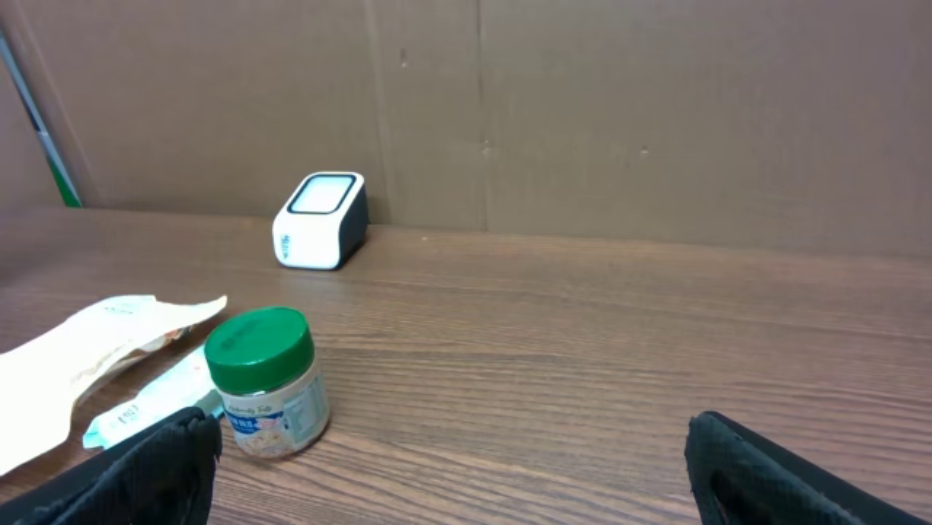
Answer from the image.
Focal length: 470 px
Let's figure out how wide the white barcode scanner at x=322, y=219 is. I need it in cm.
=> 11.4
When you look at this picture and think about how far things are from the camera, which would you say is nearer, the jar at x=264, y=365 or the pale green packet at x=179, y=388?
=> jar
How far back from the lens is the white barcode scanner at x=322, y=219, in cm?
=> 55.8
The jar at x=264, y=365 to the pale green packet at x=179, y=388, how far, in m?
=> 0.121
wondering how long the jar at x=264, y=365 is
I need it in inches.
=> 3.9
